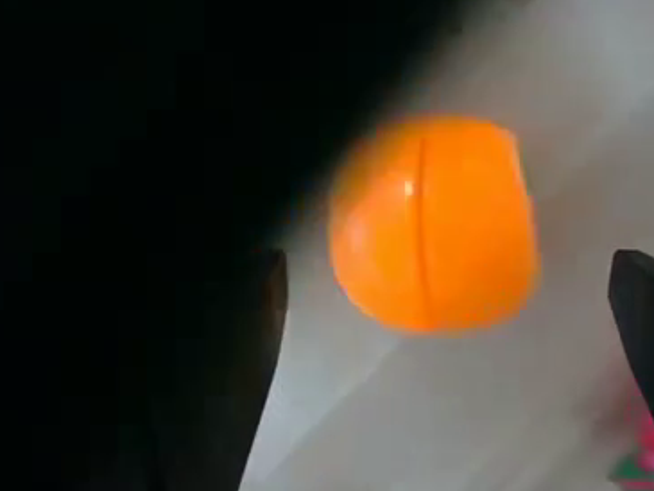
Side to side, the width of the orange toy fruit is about 1.8 in.
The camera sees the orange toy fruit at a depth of 4.8 in.
